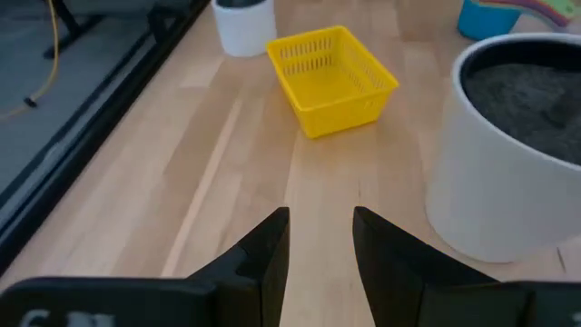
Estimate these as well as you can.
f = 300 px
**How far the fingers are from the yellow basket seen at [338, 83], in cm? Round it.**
Right now, the yellow basket seen at [338, 83] is 34 centimeters from the gripper tips.

